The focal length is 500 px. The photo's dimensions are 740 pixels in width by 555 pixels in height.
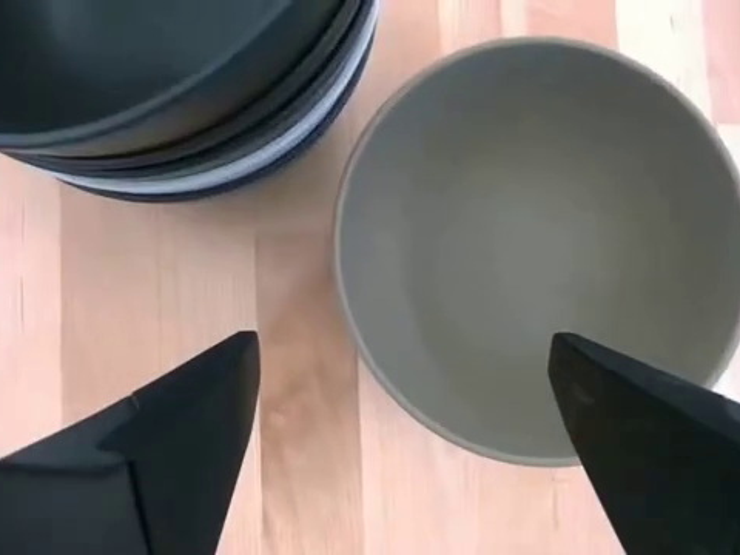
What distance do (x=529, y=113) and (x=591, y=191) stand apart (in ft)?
0.16

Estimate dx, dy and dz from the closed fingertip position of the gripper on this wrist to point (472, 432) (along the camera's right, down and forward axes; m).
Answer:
(0.029, 0.036, 0.066)

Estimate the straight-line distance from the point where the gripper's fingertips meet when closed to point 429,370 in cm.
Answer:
9.0

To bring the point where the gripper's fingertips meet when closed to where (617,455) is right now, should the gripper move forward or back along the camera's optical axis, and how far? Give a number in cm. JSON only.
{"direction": "back", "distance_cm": 3.4}

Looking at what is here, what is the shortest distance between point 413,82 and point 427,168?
0.159 ft

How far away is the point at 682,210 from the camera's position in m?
0.20

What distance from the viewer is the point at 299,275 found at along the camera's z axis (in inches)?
9.66

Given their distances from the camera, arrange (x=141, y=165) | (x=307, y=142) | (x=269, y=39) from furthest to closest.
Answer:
(x=307, y=142) > (x=141, y=165) > (x=269, y=39)

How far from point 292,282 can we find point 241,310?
28 millimetres

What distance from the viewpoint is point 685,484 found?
0.206 ft

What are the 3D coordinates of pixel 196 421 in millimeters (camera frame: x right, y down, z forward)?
(-25, 21, 72)

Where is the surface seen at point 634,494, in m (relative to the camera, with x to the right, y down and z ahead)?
(0.037, 0.031, 0.072)

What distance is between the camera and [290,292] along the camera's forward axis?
24.5cm

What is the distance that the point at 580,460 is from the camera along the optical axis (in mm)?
85

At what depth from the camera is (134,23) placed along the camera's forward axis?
0.20 m

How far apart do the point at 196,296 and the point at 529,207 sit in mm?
167

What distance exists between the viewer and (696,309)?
19.6cm

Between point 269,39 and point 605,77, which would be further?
point 605,77

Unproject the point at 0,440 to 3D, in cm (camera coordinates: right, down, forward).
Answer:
(-17.3, 7.6, 22.6)

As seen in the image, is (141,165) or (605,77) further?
(605,77)

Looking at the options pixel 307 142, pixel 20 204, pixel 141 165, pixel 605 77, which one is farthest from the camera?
pixel 20 204

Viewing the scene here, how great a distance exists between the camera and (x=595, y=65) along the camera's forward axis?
0.629ft

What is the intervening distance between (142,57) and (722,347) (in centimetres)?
24.8

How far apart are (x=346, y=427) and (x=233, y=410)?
16.6 centimetres

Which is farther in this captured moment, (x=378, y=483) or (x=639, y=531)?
(x=378, y=483)

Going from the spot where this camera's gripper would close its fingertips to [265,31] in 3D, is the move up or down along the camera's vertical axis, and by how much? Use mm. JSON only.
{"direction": "up", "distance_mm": 70}

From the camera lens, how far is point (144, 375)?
236 mm
